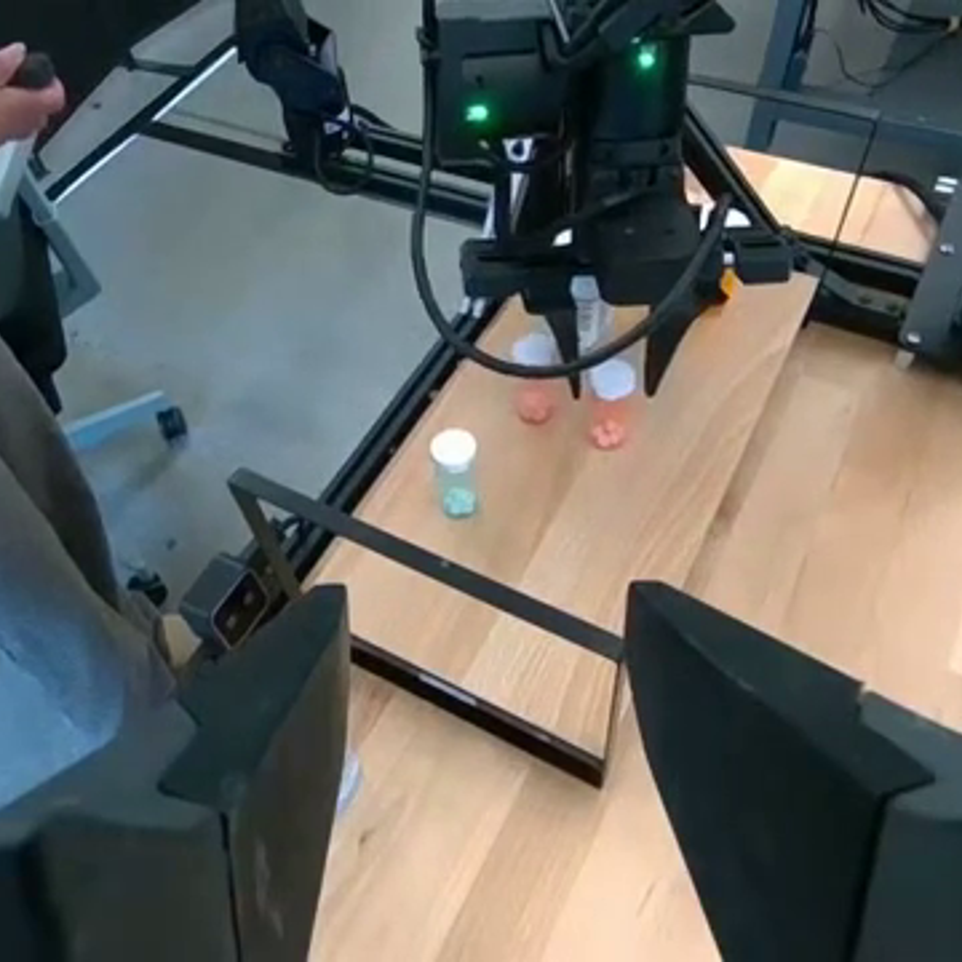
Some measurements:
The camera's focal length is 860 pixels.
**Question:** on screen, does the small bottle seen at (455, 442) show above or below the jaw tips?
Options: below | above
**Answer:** above

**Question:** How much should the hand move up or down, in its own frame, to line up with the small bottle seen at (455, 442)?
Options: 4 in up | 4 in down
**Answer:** 4 in down

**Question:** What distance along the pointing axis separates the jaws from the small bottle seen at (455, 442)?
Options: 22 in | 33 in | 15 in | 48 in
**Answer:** 15 in

